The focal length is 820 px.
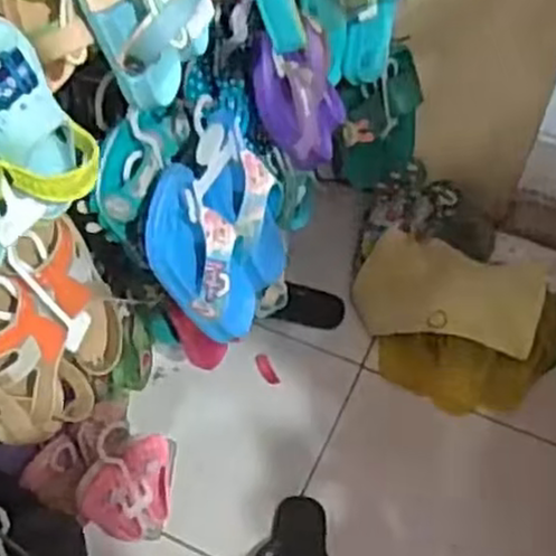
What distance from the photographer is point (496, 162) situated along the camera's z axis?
1447 millimetres

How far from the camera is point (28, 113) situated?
0.423m

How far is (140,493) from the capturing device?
3.072 feet

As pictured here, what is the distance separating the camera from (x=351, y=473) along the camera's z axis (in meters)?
1.199

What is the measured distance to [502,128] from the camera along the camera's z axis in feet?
4.637

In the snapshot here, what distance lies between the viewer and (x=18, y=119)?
42.0 centimetres

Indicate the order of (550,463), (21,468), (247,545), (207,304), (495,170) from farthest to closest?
(495,170), (550,463), (247,545), (21,468), (207,304)

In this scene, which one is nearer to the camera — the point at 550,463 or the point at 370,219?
the point at 550,463

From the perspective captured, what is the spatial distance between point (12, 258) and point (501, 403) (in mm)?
862

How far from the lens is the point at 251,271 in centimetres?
80.9

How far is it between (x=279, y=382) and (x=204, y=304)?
0.565 m

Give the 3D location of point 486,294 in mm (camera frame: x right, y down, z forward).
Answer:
(322, 28, 1337)

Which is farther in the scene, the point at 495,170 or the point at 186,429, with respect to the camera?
the point at 495,170

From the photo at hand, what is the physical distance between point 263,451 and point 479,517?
31.6cm

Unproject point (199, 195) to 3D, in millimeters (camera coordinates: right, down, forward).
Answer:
(-70, -72, 719)

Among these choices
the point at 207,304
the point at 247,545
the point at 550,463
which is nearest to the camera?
the point at 207,304

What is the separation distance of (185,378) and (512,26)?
721 mm

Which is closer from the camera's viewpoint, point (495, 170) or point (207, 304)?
point (207, 304)

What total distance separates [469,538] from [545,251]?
54.9 cm

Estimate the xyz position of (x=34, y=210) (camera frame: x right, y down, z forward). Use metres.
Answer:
(-0.137, -0.038, 0.446)

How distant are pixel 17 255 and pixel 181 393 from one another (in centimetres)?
63.7

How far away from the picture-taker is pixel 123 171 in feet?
2.365

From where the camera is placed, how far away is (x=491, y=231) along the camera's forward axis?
1.492 metres
